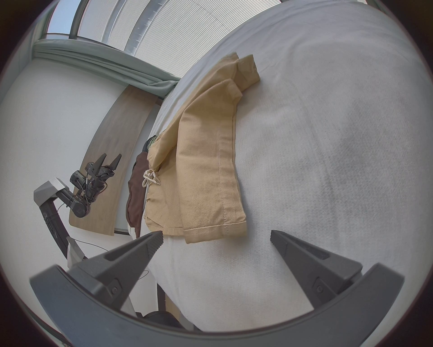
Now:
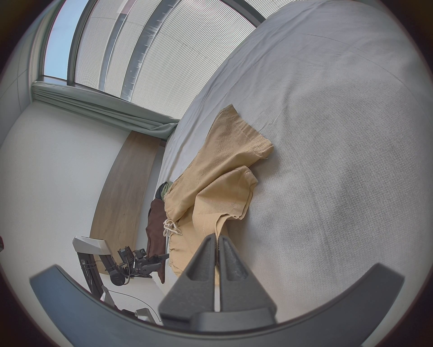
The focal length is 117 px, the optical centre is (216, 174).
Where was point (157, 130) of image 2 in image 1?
[155, 86]
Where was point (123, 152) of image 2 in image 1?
[117, 105]
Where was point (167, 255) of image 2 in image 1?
[144, 208]
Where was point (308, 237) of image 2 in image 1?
[303, 175]
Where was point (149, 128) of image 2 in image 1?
[148, 83]
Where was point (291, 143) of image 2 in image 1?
[291, 80]
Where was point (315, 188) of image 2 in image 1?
[314, 120]
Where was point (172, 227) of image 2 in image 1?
[151, 177]
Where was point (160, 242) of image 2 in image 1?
[140, 195]
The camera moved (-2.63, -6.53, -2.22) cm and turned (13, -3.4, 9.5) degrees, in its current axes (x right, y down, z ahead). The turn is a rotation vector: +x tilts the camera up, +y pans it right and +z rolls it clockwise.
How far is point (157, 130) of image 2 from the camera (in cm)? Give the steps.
Match in image 1: (155, 86)
Lens distortion: too large to triangulate
Depth ≈ 117.4 cm
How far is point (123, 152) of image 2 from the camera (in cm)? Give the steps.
Match in image 1: (117, 105)
Lens distortion: too large to triangulate
Depth ≈ 101.9 cm
